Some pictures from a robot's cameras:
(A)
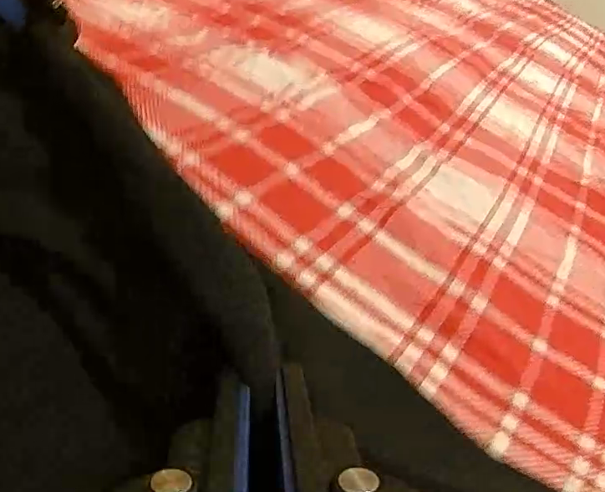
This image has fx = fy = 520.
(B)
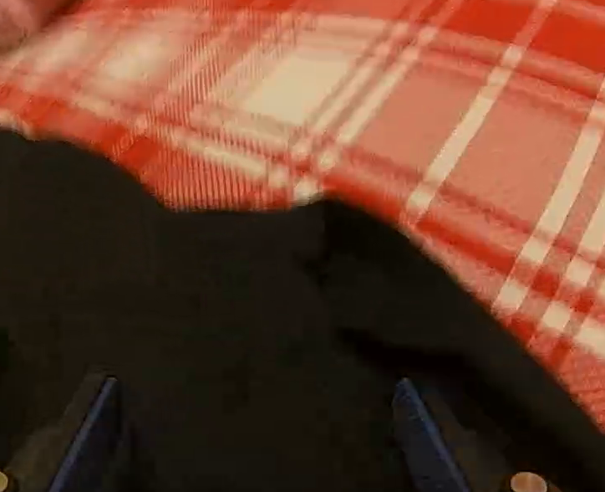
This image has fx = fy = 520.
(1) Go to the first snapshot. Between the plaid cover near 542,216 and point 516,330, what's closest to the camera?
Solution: point 516,330
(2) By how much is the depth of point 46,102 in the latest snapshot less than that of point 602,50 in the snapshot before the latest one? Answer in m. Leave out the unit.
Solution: 0.384
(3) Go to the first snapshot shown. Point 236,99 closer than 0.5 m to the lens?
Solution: Yes
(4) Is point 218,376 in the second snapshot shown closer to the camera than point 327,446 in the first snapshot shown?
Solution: No
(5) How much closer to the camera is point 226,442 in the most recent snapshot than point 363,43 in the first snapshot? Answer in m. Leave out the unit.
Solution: 0.283
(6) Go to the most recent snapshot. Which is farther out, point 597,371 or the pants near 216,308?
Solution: pants near 216,308
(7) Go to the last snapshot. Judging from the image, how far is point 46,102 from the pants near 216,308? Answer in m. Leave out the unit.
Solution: 0.294
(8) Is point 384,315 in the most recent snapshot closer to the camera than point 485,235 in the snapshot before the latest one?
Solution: Yes
